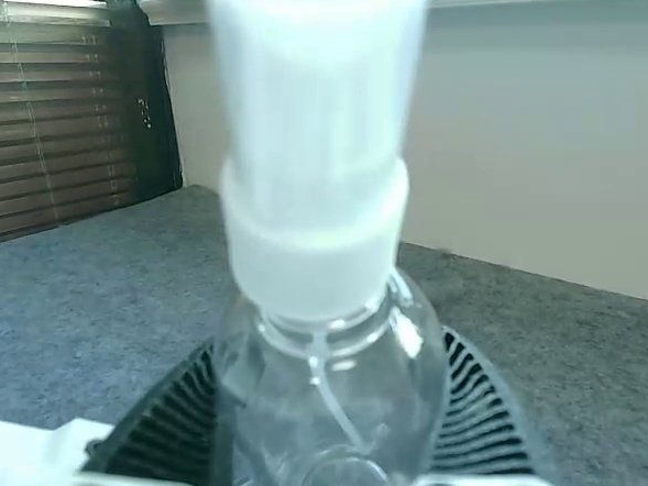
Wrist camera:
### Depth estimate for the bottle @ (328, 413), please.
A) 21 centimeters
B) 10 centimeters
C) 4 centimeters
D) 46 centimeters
B) 10 centimeters

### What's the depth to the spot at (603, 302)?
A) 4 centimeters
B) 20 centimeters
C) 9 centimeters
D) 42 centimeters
D) 42 centimeters

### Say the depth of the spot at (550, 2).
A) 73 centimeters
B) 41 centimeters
B) 41 centimeters

